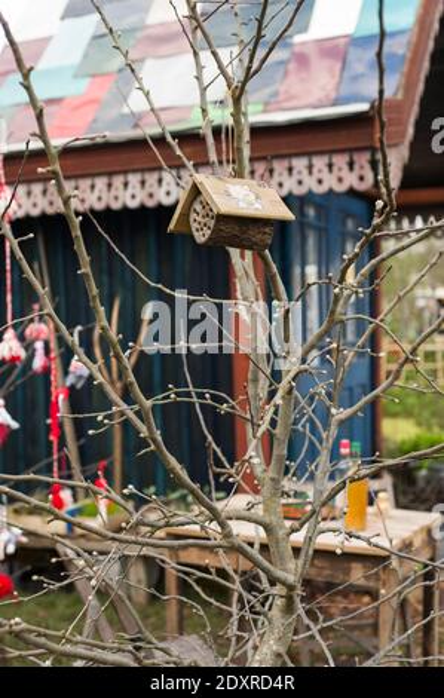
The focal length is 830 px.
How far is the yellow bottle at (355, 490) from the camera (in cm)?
360.2
